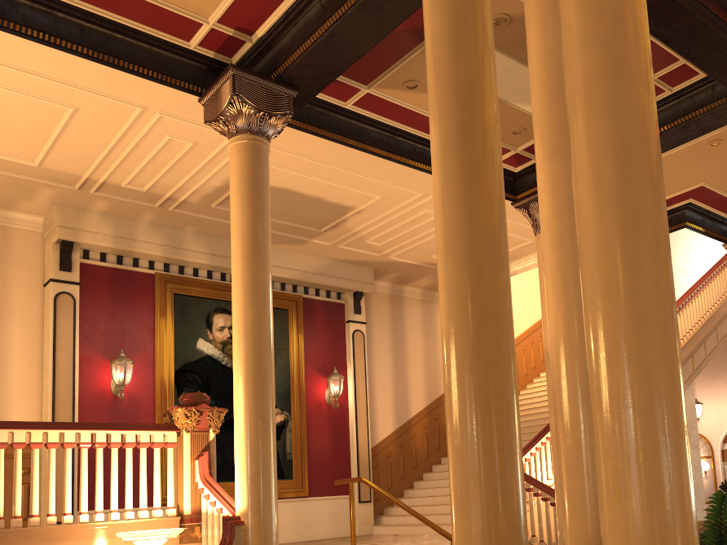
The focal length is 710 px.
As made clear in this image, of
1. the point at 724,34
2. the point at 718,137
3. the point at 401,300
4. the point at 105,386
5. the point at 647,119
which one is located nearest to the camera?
the point at 647,119

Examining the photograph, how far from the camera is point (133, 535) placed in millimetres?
5536

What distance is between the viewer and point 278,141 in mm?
8744

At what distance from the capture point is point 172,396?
34.9ft

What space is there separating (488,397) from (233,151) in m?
4.29

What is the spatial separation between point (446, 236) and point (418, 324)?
11.0m

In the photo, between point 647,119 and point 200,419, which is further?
point 200,419

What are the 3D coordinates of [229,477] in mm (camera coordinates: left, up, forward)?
(2046, -3146, 10762)

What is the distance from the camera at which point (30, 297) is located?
10.2 meters

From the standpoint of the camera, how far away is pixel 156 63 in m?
6.83

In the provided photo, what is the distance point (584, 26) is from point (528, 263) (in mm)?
10336

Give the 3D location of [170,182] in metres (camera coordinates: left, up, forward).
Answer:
(2.45, 1.10, 9.66)

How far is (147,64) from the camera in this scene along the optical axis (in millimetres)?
6773

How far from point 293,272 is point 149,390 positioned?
306 cm

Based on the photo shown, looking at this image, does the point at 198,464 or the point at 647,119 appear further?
the point at 198,464

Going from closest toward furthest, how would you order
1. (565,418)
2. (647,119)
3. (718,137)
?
(647,119) → (565,418) → (718,137)

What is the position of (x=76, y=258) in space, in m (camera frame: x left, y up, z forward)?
(3.95, 0.14, 10.38)

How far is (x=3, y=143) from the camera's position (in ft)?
28.4

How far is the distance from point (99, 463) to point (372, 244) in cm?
657

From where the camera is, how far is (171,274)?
11.2 meters

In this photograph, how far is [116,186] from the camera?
384 inches

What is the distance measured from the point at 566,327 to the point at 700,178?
712 centimetres

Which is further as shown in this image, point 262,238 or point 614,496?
point 262,238
